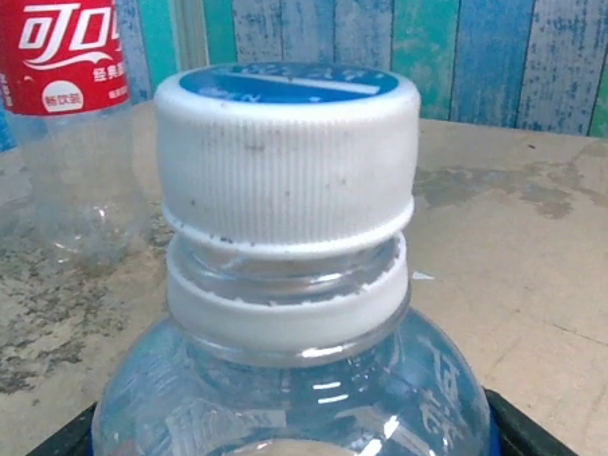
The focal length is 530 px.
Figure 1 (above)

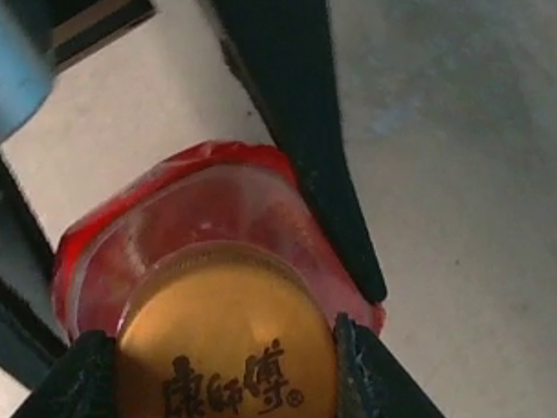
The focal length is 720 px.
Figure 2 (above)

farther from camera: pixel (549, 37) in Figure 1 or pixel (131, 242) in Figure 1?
pixel (549, 37) in Figure 1
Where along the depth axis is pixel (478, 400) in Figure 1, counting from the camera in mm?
84
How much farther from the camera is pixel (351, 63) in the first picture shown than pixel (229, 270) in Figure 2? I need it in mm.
619
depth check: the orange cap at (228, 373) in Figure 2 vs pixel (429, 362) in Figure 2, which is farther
pixel (429, 362) in Figure 2
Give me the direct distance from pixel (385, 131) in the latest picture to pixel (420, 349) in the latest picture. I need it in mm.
95
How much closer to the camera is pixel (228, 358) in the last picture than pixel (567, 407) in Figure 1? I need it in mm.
135
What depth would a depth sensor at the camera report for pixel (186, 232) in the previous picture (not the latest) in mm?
55
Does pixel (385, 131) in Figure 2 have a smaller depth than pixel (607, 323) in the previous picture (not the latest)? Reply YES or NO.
NO
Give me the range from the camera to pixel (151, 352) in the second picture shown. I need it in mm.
91
